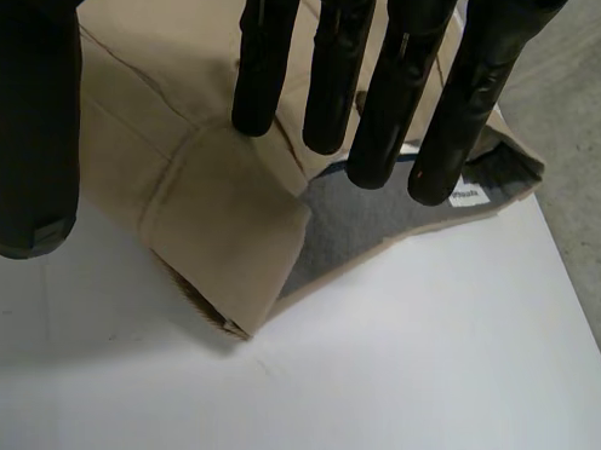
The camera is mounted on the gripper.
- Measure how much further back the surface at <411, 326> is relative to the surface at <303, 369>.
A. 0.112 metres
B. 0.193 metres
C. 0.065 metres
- C.
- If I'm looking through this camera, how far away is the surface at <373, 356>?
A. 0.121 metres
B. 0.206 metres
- B.
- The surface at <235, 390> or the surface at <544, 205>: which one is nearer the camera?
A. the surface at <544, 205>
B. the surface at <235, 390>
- B.
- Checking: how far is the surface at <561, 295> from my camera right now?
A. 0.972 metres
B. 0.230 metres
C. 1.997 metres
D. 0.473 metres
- D.
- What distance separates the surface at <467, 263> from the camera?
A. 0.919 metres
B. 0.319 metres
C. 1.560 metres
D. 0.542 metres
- B.
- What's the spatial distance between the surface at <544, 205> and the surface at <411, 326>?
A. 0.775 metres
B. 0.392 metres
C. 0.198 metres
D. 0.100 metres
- B.
